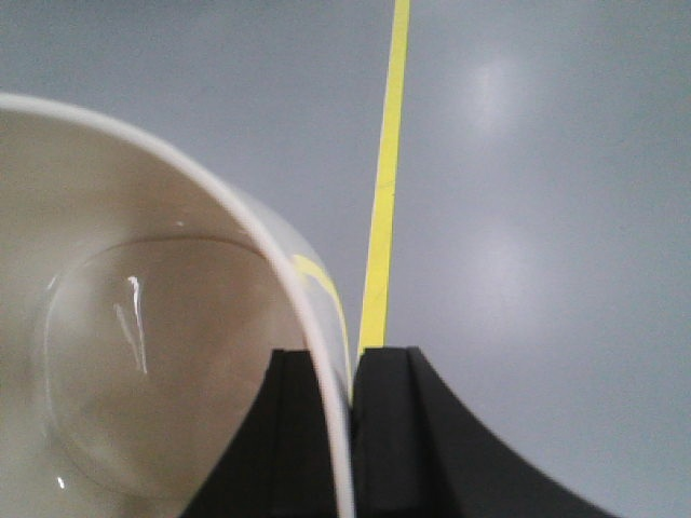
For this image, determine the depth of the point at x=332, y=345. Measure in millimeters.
roughly 104 mm
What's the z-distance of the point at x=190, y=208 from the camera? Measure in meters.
roughly 0.176 m
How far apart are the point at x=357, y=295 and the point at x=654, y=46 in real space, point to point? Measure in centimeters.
roughly 135.3 cm
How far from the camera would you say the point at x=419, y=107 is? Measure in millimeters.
roughly 1651 mm
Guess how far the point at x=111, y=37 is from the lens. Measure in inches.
roughly 79.2 in
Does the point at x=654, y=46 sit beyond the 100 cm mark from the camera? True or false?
true
